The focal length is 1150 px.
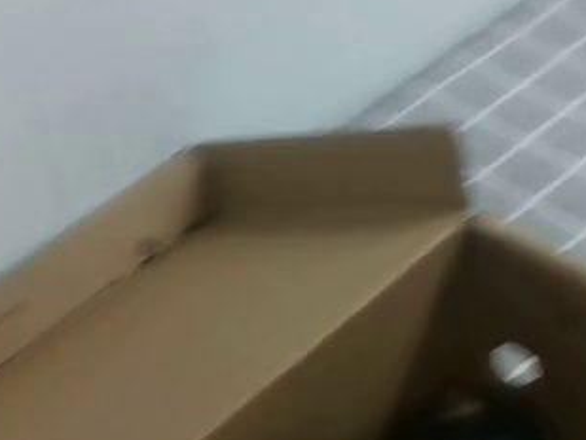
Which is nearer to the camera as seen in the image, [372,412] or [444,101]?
[372,412]

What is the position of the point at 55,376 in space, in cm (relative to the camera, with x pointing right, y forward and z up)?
(-11.8, 56.3, -7.8)

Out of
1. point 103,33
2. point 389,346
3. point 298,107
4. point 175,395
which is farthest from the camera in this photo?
point 298,107

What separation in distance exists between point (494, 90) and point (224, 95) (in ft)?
0.774

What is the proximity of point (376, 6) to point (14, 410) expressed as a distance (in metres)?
0.363

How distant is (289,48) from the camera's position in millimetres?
708

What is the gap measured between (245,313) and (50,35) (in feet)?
0.549

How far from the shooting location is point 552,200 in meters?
0.748

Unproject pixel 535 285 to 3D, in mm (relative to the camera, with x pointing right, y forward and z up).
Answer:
(111, 538, -31)

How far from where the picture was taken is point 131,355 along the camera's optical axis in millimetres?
548

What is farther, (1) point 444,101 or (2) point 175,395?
(1) point 444,101

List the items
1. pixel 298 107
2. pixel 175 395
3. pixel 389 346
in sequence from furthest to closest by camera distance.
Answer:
pixel 298 107, pixel 389 346, pixel 175 395

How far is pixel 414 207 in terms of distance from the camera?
0.567 meters

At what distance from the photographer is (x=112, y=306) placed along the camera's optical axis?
61.6 cm

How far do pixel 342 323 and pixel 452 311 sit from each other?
94 mm

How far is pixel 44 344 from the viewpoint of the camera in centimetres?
60.8

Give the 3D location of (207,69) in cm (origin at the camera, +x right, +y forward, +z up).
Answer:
(-4.9, 66.2, 8.6)

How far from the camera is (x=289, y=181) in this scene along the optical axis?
63.1 cm

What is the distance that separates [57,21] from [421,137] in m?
0.185

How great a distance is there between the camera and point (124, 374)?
531 mm

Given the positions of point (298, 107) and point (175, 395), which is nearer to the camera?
point (175, 395)

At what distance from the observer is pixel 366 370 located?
0.535 metres

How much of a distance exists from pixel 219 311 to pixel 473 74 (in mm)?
367
